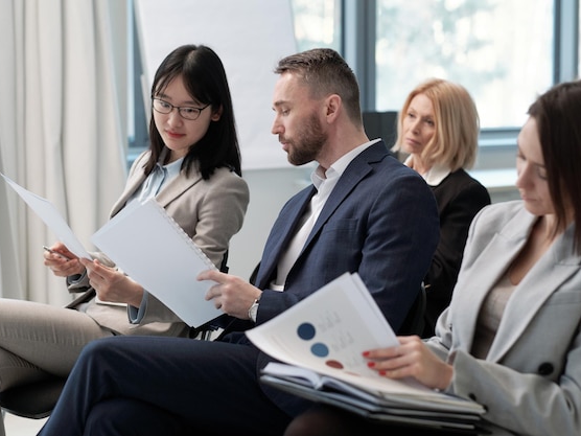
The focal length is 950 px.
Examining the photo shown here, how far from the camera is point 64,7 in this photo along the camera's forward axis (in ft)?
12.8

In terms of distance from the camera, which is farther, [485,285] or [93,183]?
[93,183]

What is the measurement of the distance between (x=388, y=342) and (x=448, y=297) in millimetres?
1421

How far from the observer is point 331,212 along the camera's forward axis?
7.17 ft

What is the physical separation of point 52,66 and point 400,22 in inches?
79.0

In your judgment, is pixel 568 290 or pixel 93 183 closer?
pixel 568 290

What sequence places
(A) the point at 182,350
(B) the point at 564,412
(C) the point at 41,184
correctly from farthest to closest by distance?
(C) the point at 41,184 → (A) the point at 182,350 → (B) the point at 564,412

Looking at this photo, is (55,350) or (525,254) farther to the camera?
(55,350)

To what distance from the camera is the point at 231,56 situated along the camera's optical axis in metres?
4.30

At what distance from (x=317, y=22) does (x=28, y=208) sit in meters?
1.78

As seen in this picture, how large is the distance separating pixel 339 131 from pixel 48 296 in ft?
6.80

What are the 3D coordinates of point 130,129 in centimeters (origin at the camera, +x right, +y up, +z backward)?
(-77, 43, -457)

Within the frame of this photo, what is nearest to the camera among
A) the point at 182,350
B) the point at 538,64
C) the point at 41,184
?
the point at 182,350

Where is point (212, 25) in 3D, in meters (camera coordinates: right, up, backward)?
(-0.35, 0.86, -4.26)

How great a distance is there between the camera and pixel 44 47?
3879 millimetres

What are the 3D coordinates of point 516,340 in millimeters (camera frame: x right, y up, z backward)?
(390, -211, -1644)

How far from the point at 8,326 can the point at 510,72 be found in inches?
151

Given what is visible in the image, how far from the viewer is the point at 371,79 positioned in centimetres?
497

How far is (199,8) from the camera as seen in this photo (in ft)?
13.9

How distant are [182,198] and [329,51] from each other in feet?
1.87

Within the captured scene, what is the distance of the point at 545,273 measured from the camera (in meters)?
1.67

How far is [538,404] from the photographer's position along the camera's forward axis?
156 cm

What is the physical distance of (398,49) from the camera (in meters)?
5.11
